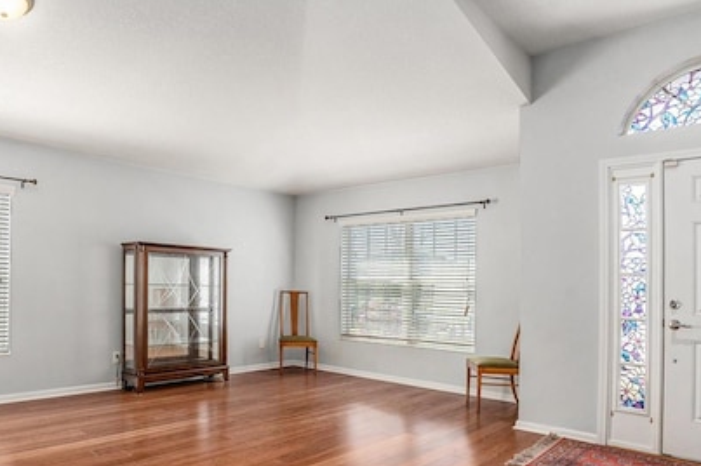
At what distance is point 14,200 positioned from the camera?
484 centimetres

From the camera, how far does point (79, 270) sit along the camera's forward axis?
207 inches

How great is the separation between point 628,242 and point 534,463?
1676mm

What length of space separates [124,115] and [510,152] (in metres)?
3.71

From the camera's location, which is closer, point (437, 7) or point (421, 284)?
point (437, 7)

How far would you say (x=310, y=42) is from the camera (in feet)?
11.6

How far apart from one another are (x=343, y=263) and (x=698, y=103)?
438 cm

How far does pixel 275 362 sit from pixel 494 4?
532 centimetres

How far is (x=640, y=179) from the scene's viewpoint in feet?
13.0

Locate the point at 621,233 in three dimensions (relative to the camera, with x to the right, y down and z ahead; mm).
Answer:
(1876, 28, 4017)

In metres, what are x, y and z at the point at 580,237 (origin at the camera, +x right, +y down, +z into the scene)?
(1.65, 0.05, 4.15)

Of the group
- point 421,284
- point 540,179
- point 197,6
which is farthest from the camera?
point 421,284

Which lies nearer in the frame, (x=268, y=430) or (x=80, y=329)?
(x=268, y=430)

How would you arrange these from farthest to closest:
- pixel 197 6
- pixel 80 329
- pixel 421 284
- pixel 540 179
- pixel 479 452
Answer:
pixel 421 284, pixel 80 329, pixel 540 179, pixel 479 452, pixel 197 6

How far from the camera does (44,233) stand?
5.02m

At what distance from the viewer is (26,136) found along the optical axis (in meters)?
4.79

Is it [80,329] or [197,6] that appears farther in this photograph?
[80,329]

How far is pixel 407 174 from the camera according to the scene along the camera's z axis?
21.7 ft

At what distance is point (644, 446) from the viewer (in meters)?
3.76

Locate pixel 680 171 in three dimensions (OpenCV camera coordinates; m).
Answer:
(2.13, -0.38, 3.83)

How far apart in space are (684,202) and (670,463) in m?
1.69

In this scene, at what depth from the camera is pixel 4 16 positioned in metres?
2.78

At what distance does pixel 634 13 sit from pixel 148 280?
4.68 meters
